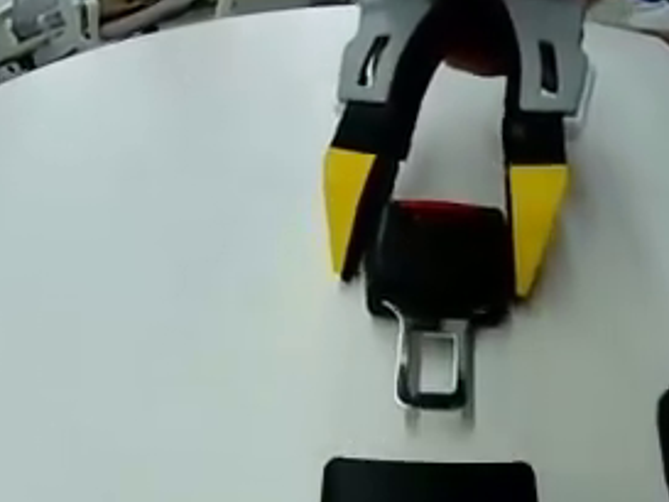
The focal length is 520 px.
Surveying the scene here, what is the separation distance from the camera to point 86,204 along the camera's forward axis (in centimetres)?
27.6

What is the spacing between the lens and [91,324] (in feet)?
0.65

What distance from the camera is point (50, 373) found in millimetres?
181

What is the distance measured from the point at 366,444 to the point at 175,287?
0.11 meters

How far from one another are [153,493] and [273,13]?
23.00 inches

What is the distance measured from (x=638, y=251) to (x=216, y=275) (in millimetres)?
182

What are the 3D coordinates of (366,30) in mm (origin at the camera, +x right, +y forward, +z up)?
(10, 212, 97)

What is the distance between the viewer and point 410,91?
0.22 m

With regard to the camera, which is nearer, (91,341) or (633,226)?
(91,341)

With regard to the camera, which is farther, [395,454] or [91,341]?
[91,341]

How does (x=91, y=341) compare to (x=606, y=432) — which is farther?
(x=91, y=341)

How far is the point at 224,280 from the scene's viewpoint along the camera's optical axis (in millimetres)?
208

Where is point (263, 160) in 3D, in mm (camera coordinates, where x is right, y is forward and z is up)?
(-39, 283, 51)

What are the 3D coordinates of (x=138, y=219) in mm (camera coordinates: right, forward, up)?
(-99, 254, 21)

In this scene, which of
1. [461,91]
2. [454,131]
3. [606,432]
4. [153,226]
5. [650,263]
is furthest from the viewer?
[461,91]

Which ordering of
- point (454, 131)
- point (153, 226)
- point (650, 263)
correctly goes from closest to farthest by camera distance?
1. point (650, 263)
2. point (153, 226)
3. point (454, 131)

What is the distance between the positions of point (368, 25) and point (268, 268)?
0.367ft

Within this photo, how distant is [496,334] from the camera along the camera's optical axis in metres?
0.17

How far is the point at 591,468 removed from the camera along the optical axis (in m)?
0.13

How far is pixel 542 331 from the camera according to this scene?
6.78 inches

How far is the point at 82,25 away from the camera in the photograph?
7.118 feet

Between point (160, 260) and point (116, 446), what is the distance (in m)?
0.09

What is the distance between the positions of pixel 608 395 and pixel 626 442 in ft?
0.06
